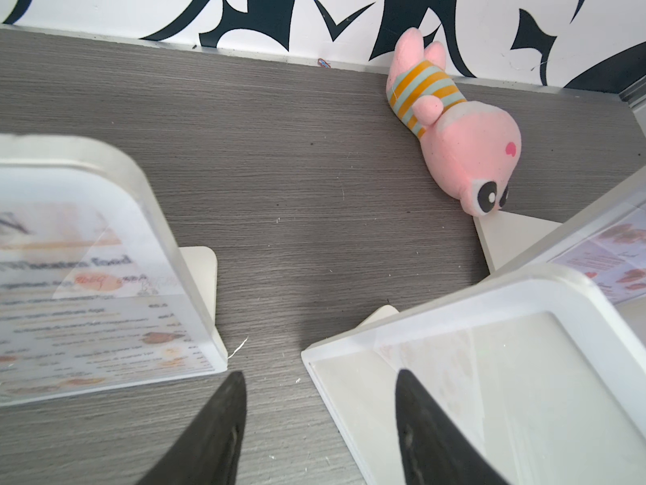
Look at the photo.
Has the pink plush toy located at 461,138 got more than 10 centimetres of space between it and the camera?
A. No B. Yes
B

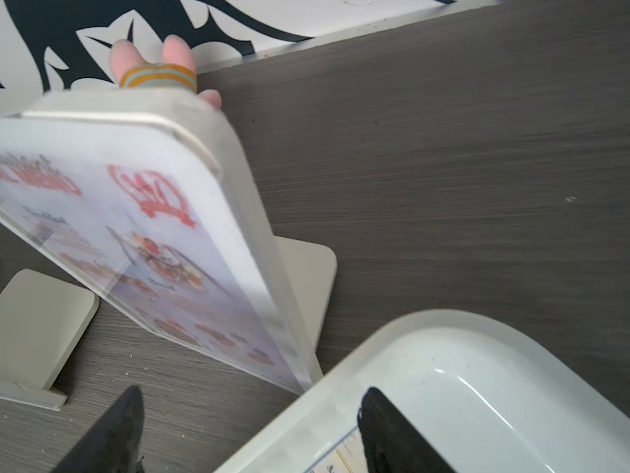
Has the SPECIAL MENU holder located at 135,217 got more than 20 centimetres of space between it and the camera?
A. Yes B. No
B

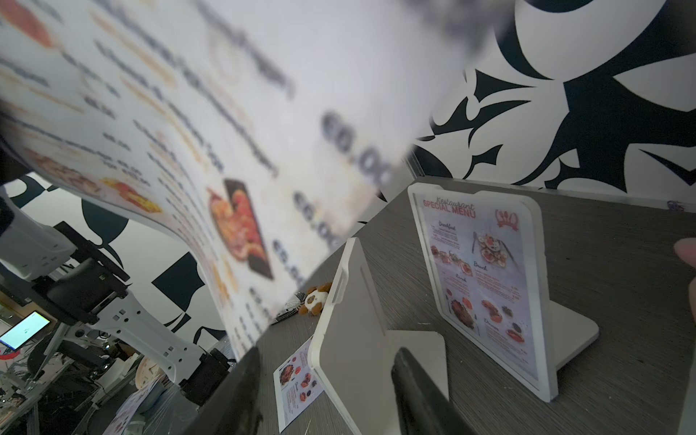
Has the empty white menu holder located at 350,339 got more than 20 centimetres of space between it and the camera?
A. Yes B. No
A

